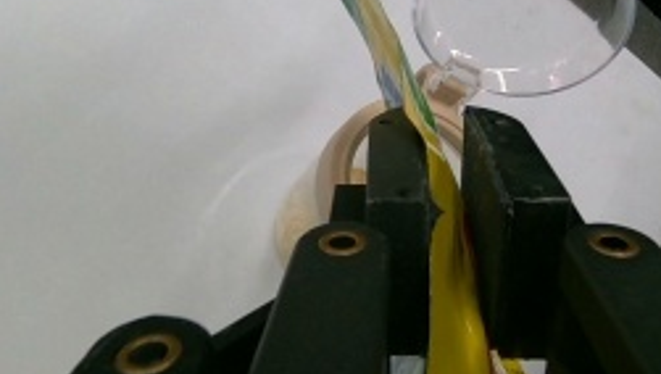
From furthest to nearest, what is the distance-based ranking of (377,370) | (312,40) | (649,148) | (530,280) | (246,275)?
(649,148), (312,40), (246,275), (530,280), (377,370)

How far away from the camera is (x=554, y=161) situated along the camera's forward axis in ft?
1.228

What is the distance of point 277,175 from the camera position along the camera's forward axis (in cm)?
31.3

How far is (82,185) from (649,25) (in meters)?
1.438

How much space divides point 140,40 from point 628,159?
0.333 metres

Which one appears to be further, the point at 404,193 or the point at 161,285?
the point at 161,285

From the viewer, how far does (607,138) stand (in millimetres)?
395

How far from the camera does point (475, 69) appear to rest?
0.230m

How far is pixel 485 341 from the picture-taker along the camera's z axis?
0.089m

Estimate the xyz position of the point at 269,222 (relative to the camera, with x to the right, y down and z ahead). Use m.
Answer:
(-0.031, 0.018, 0.304)

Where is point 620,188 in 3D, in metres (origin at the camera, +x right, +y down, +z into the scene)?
(0.204, 0.001, 0.385)

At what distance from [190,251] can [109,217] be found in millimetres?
41

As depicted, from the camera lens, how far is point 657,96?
424mm

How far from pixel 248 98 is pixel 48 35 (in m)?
0.103

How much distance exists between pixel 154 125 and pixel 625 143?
32.2cm

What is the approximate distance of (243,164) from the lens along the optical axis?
30.8 centimetres

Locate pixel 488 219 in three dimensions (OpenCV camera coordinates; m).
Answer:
(0.025, 0.005, 0.087)

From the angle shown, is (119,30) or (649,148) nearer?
(119,30)

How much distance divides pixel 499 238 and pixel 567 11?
15.0 centimetres

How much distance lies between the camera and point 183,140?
30.2 centimetres

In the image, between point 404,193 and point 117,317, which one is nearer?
point 404,193

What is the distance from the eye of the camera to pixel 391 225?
0.082 metres

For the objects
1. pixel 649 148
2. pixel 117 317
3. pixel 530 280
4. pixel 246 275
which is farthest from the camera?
pixel 649 148
